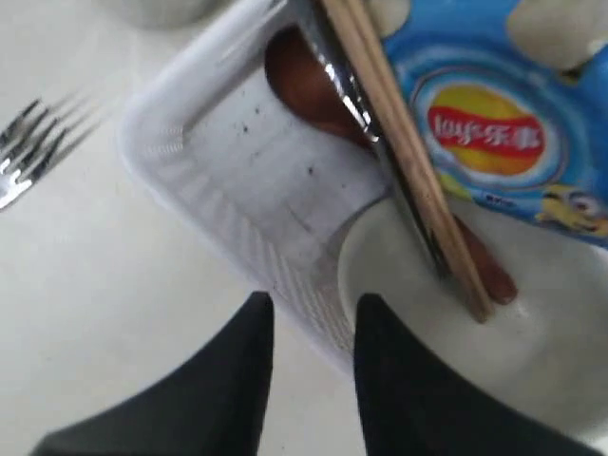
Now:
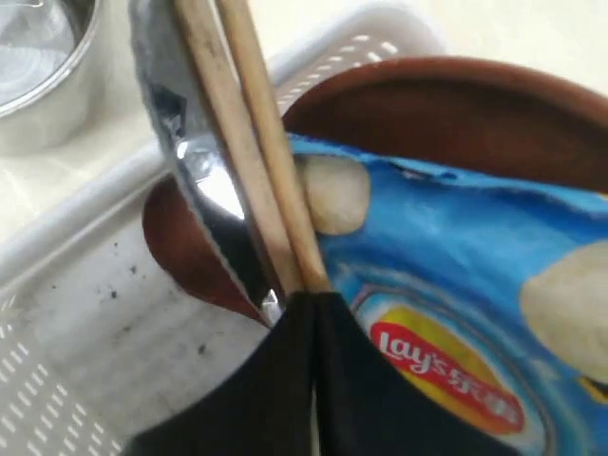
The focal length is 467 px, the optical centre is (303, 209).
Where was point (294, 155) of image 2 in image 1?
out of view
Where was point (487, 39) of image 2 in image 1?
out of view
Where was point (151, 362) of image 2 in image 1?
[276, 178]
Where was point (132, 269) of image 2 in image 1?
[256, 110]
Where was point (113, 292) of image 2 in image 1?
[245, 127]
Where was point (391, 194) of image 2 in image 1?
out of view
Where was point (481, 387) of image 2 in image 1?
[508, 127]
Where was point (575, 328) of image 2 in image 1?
[539, 32]
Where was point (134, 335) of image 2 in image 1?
[262, 159]
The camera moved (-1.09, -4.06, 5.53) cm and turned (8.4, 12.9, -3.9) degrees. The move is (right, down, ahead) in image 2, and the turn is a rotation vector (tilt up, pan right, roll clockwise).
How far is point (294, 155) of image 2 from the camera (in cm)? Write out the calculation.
Same point in image 1: out of view, so can't triangulate
Estimated depth ≈ 10.7 cm
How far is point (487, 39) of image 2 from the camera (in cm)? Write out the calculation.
Same point in image 1: out of view, so can't triangulate
Estimated depth ≈ 23.2 cm
